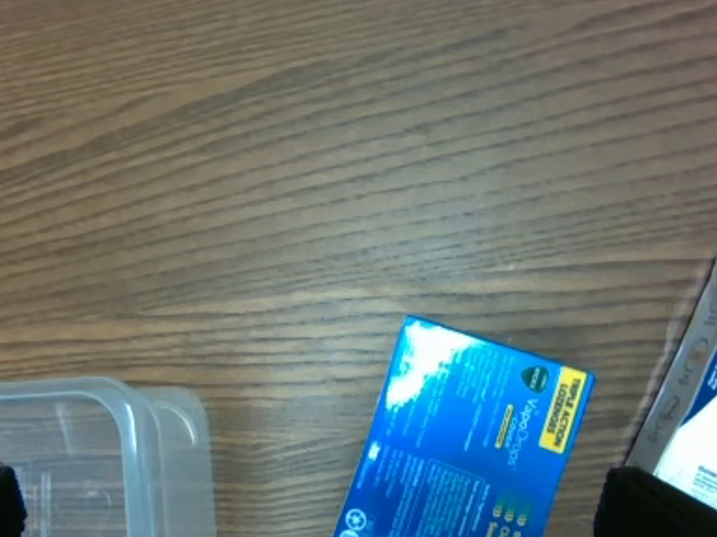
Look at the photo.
which way to nudge the arm for the container located at 101,440, left or right -> left
What's the approach distance from the fingertips to the container located at 101,440? -> 18.2 cm
